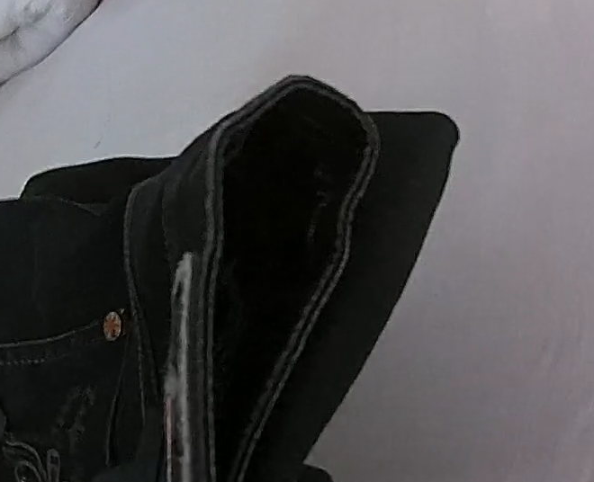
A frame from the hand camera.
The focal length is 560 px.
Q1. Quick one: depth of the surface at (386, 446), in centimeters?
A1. 20.4 centimeters

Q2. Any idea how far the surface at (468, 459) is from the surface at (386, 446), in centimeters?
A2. 3.4 centimeters

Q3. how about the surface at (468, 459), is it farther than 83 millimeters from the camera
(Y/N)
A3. Y

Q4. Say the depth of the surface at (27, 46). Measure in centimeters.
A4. 85.5 centimeters

